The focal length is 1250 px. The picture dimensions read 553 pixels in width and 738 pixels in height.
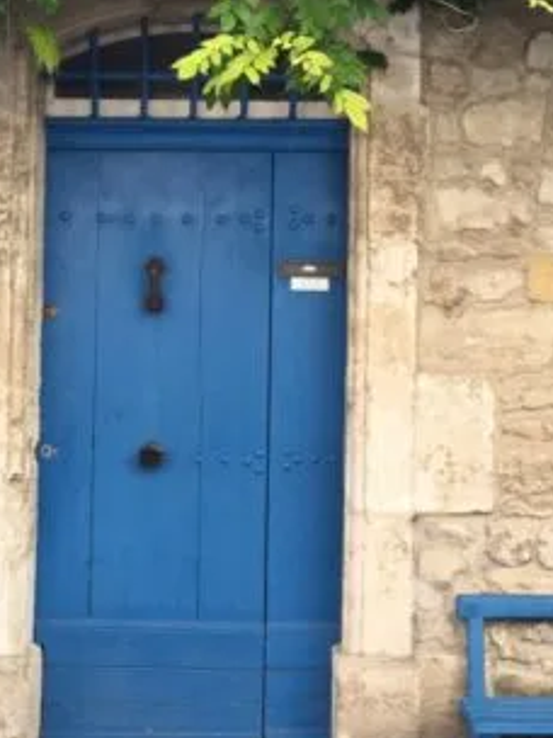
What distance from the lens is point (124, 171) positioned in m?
4.19

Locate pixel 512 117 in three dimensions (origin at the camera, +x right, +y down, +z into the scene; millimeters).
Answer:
(761, -809, 3988)

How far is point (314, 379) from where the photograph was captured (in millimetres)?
4194

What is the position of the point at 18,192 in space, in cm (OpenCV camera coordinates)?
(-83, -56, 399)

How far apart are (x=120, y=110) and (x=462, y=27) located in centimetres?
116

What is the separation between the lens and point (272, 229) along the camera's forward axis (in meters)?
4.19

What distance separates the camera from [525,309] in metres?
4.00

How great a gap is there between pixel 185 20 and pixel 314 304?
1.03 meters

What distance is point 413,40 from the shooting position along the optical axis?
395 cm

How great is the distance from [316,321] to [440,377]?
1.56 feet

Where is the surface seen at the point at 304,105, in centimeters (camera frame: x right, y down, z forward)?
(9, -88, 416)

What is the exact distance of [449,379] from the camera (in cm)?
399

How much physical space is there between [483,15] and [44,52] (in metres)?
1.40

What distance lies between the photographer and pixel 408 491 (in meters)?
3.97

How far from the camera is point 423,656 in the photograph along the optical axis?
3993 mm

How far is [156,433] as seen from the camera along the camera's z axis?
4213 mm

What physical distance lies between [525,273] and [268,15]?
1212mm

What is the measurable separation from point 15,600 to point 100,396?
714 millimetres
